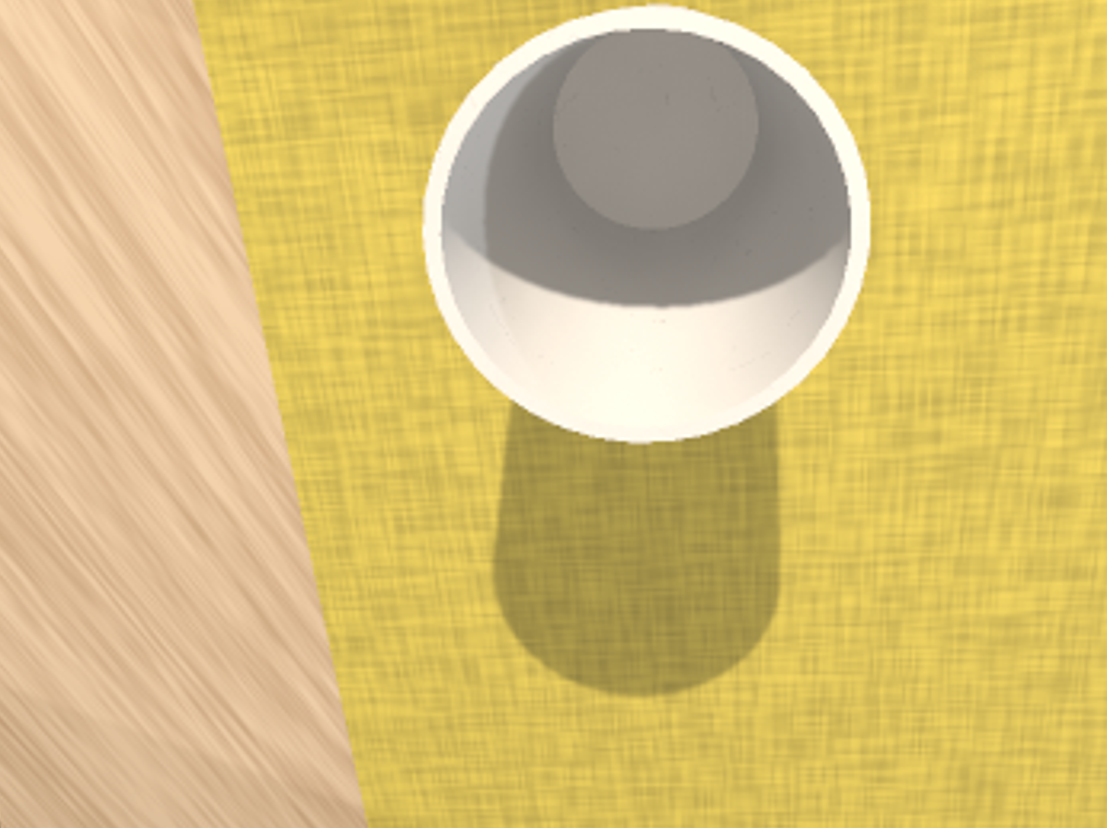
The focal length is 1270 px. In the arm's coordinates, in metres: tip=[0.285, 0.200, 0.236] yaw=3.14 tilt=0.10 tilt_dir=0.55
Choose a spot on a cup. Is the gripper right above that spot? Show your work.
Cup: at (647, 225)
Going straight down, the gripper lands at: (642, 200)
Offset right in the image ≈ 0.002 m
Offset up in the image ≈ -0.006 m
Image right, in the arm's axes = (cos(yaw), sin(yaw)) = (cos(3.14), sin(3.14)) = (-1.000, 0.002)
Image up, in the arm's axes = (-sin(yaw), cos(yaw)) = (-0.002, -1.000)
Move = offset right * image right + offset up * image up = 0.002 * (-1.000, 0.002) + (-0.006) * (-0.002, -1.000) = (-0.002, 0.006) m
New position = tip + move = (0.285, 0.200) + (-0.002, 0.006) = (0.283, 0.206) m
Length of the move = sqrt((-0.002)^2 + 0.006^2) = 0.006 m
Lined up (within 0.02 m)? 0.006 < 0.02, so yes
